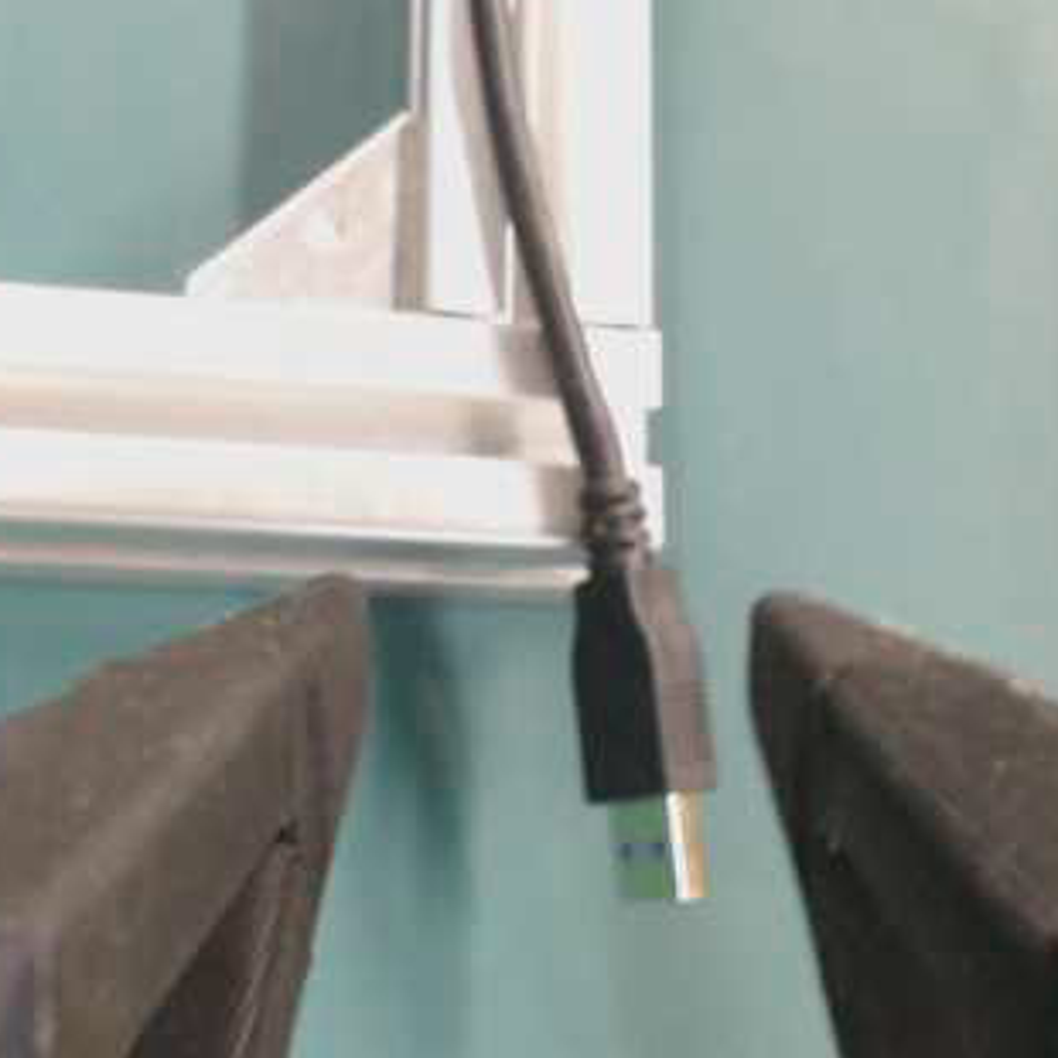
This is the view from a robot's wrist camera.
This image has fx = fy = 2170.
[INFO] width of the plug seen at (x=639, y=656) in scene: 1.6 cm
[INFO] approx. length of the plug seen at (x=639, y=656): 4.2 cm
